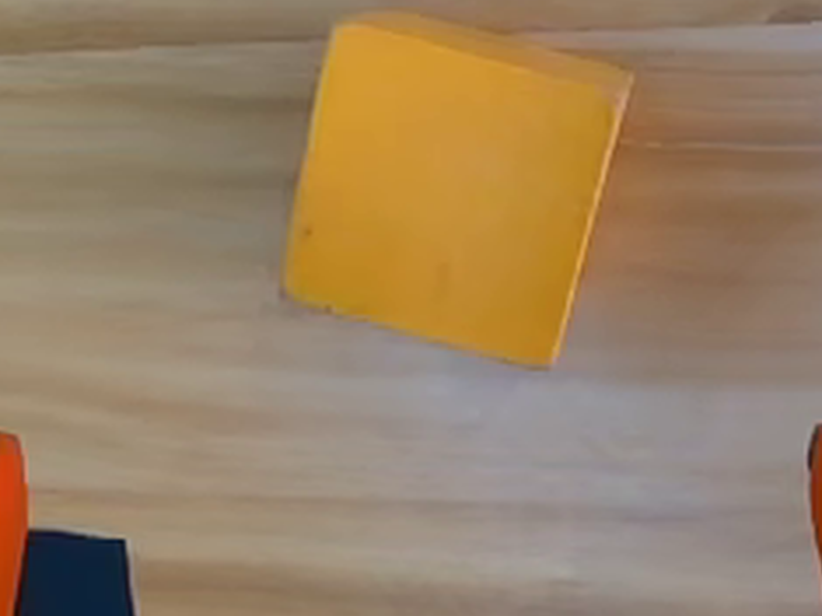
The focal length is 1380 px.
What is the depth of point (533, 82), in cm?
17.4
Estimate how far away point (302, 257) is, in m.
0.188
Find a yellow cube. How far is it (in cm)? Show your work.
Position in the image: (459, 145)
Endpoints: (309, 147), (593, 222)
Size in pixels = √((593 − 309)² + (222 − 147)²) = 294 px
Real size ≈ 3.9 cm
Distance from the camera = focal length × real size / size in pixels = 1380 × 3.9 / 294 = 18.3 cm
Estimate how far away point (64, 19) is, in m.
0.226
